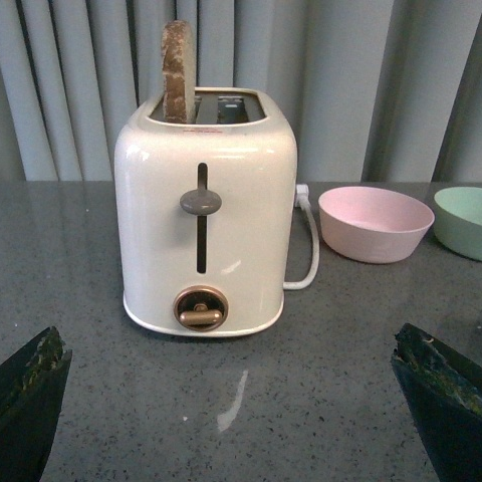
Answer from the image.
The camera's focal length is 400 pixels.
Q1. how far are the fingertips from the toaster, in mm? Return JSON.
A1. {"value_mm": 156}

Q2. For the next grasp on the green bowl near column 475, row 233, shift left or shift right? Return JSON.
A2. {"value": "right"}

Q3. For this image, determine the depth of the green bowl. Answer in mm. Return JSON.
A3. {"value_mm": 406}

